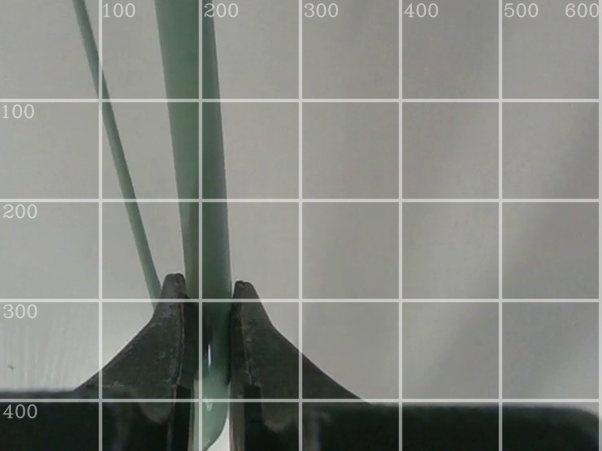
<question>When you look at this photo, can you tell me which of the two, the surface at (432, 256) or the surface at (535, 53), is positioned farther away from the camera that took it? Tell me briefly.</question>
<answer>The surface at (432, 256).</answer>
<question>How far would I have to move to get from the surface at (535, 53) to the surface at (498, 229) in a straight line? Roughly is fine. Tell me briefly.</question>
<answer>Approximately 9cm.</answer>
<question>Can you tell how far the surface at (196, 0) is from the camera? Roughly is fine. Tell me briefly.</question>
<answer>11cm or so.</answer>
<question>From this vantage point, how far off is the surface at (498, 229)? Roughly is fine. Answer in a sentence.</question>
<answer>I'd say 30cm.</answer>
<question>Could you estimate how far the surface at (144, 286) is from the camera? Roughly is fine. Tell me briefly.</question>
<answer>Estimated at 31cm.</answer>
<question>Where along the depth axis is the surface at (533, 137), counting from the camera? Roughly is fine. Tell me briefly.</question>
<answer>Looks like 28cm.</answer>
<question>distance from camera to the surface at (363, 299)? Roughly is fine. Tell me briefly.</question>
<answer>Approximately 32cm.</answer>
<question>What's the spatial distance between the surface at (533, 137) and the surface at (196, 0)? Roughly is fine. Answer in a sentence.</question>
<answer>I'd say 22cm.</answer>
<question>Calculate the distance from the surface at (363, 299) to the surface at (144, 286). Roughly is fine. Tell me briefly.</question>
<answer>Somewhere around 13cm.</answer>
